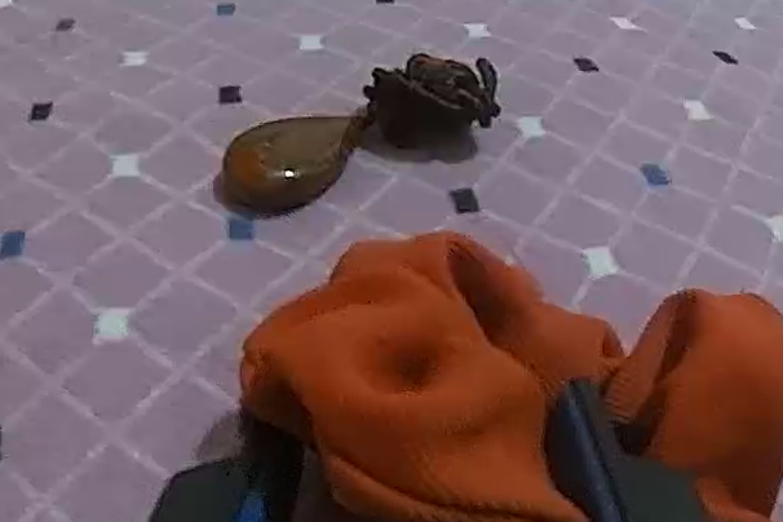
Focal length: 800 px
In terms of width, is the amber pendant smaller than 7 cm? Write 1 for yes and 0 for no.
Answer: 1
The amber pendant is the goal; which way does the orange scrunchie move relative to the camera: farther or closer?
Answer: farther
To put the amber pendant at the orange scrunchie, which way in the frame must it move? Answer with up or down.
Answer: down
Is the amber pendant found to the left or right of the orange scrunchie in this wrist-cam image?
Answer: left
